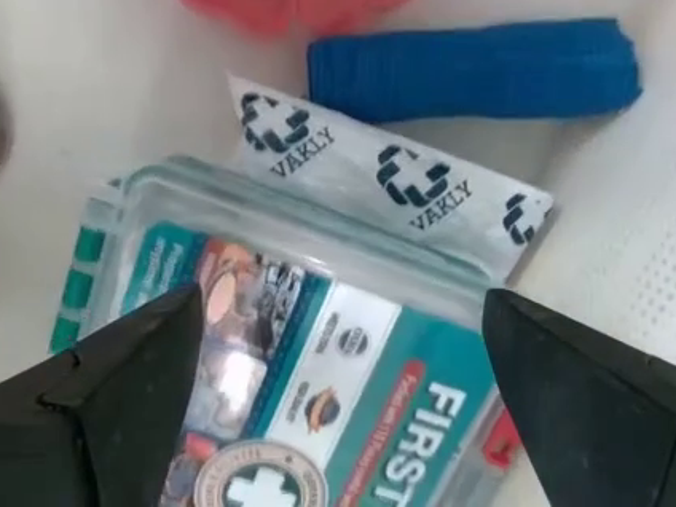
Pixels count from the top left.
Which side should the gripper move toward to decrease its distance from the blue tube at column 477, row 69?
right
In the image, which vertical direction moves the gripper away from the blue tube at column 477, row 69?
down
